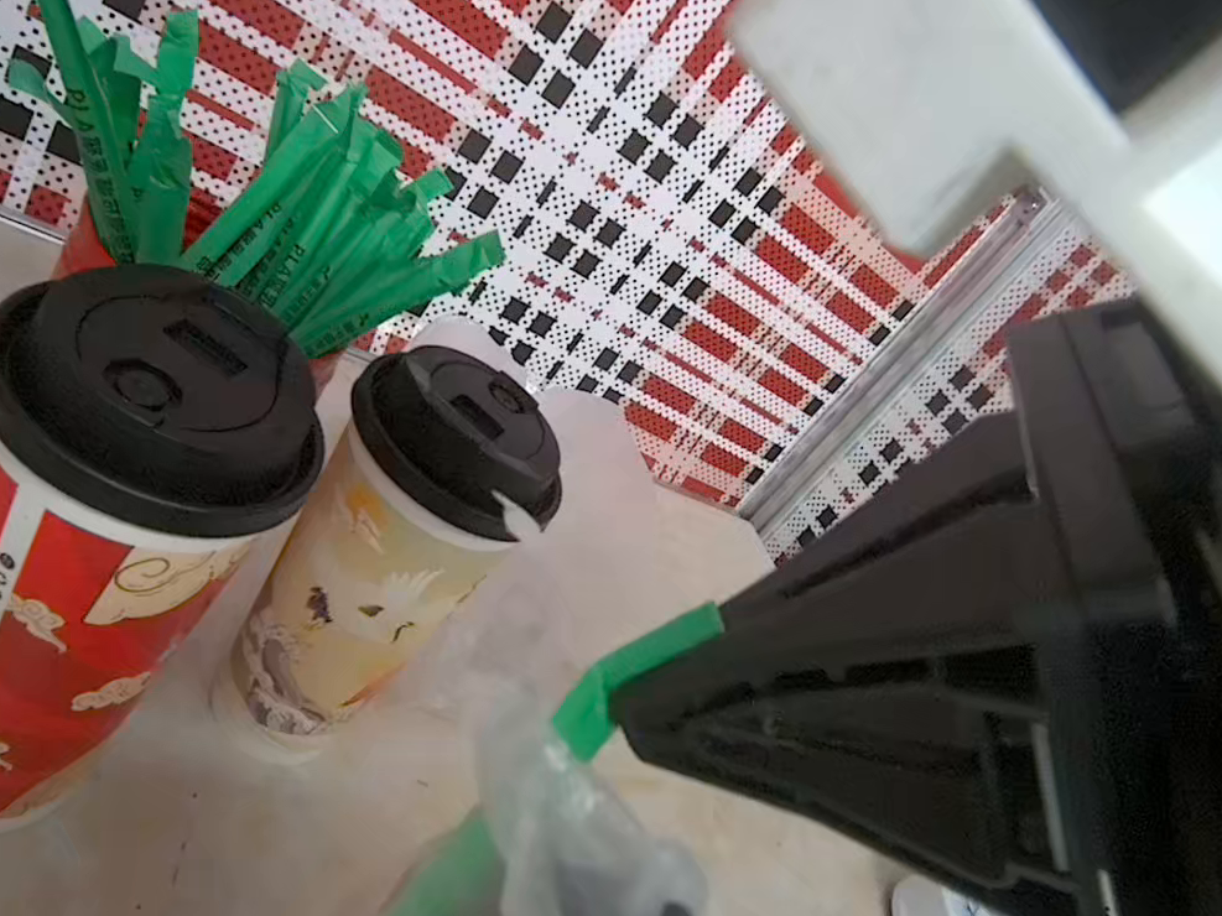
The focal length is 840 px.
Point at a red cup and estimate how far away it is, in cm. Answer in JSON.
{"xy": [140, 381], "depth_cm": 21.1}
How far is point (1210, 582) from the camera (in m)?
0.099
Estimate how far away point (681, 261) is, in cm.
76.2
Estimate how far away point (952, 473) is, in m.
0.128
